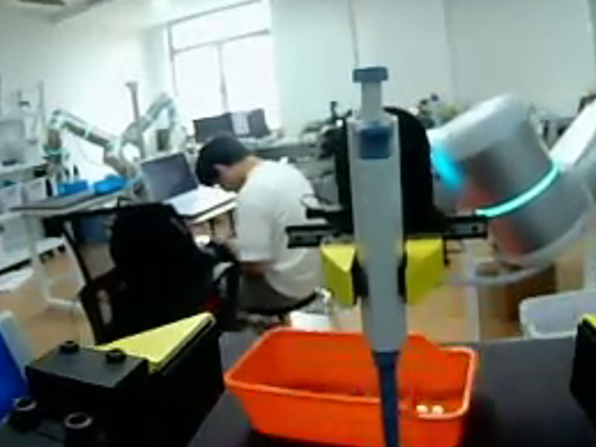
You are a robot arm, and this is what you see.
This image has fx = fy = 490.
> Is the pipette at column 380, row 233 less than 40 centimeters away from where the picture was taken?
Yes.
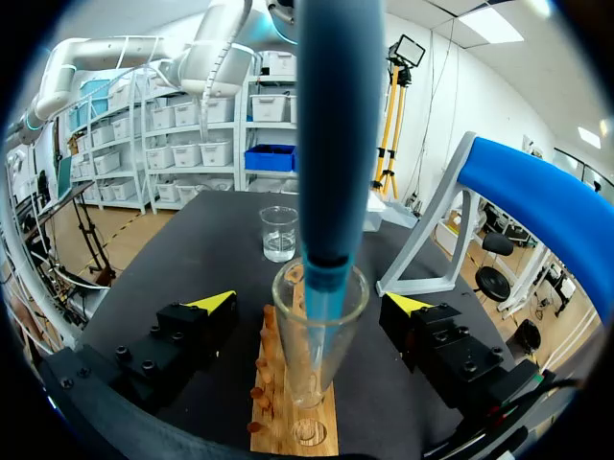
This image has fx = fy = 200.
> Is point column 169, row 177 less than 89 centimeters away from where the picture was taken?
No.
